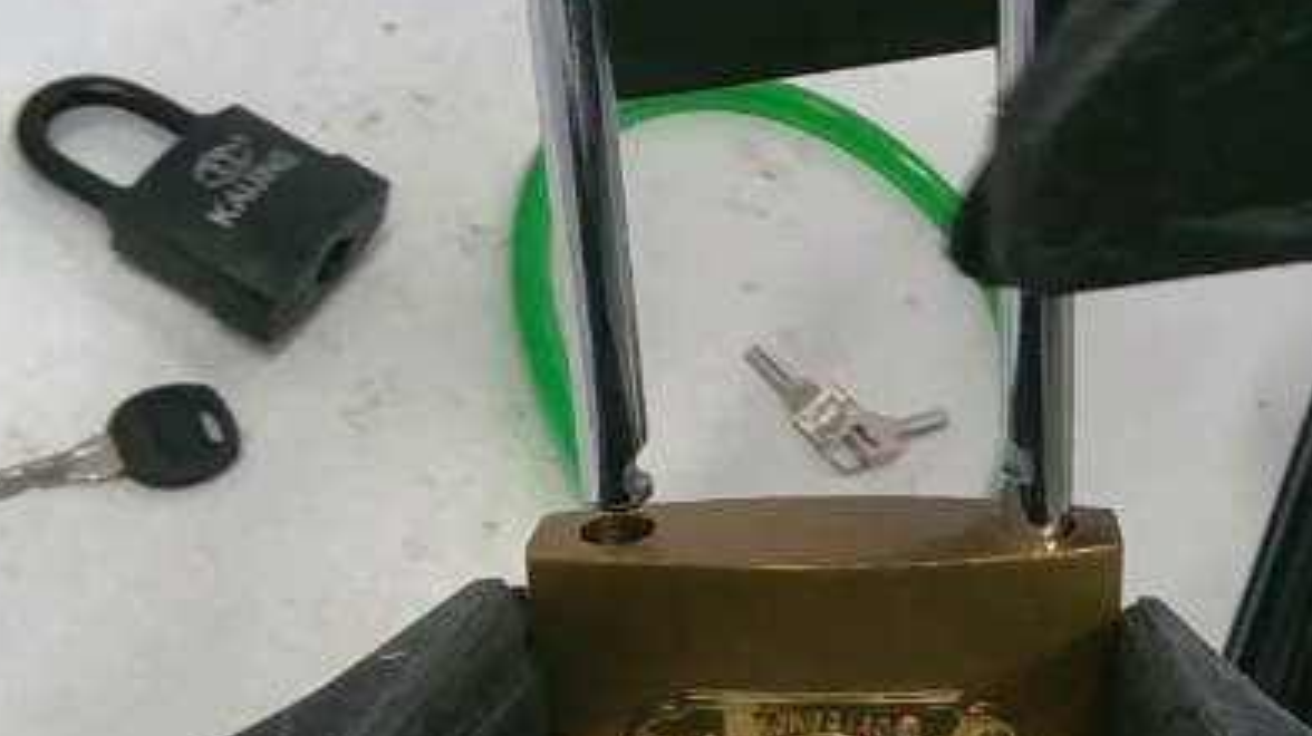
If the image were flipped so that left becomes right, which side of the brass padlock located at [818, 657] would the black padlock located at [249, 219] be on, left or right?
1: right
2: left
1
Which statement about distance from the camera is false: the small key located at [169, 439] is nearer or the brass padlock located at [818, 657] is nearer?
1: the small key is nearer
2: the brass padlock is nearer
1
To push the small key located at [169, 439] aside, should the gripper travel along the right or left part of the frame?
1: left
2: right
1
If this image were rotated 180 degrees, on which side of the brass padlock located at [818, 657] would the black padlock located at [249, 219] be, right or left?
1: left
2: right
2
For a person standing where the camera is and facing the same way, which hand, right or left, is nearer to the small key located at [169, 439]?
1: left
2: right
1
